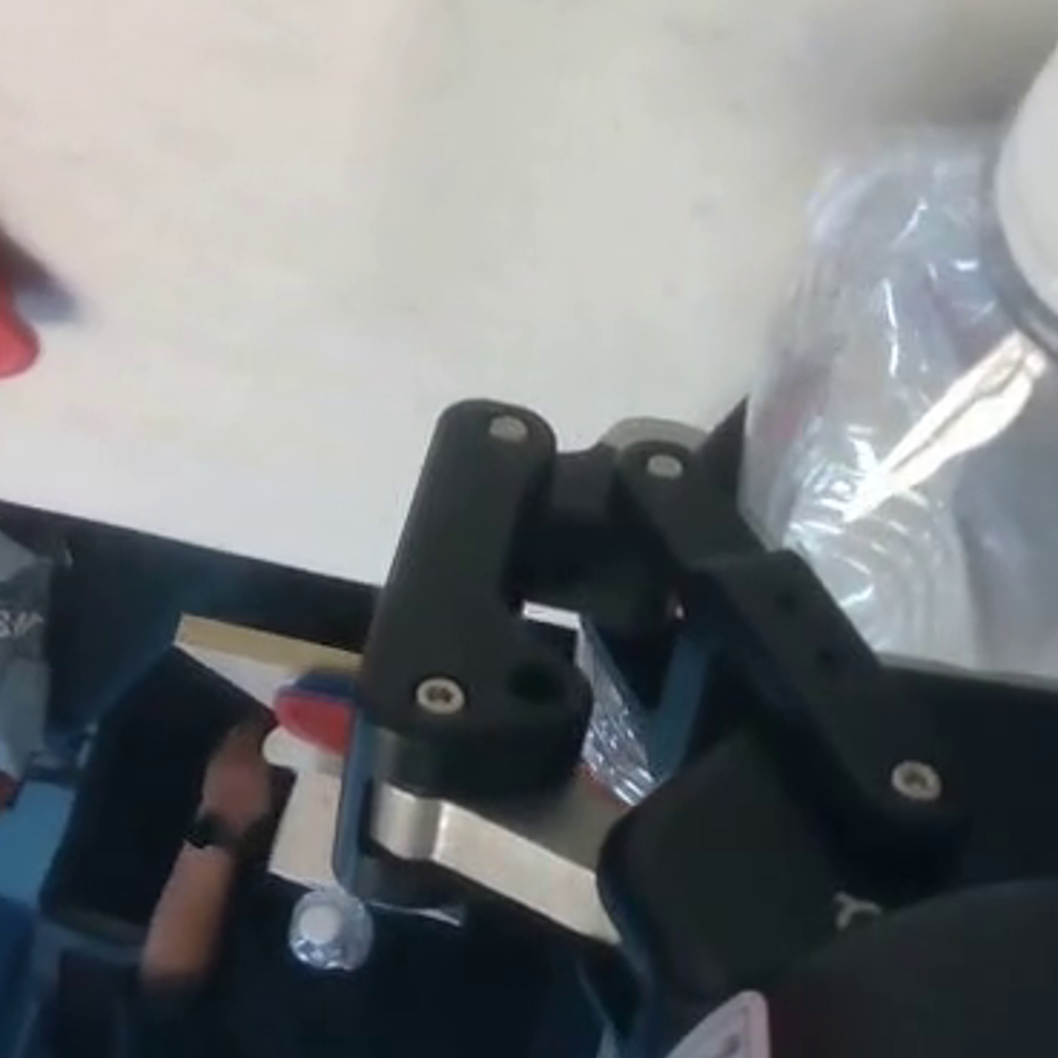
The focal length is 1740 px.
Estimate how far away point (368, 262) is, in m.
0.350
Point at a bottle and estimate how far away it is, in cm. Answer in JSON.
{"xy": [334, 930], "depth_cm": 148.7}
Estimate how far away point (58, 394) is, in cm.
50.5
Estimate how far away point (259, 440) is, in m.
0.496
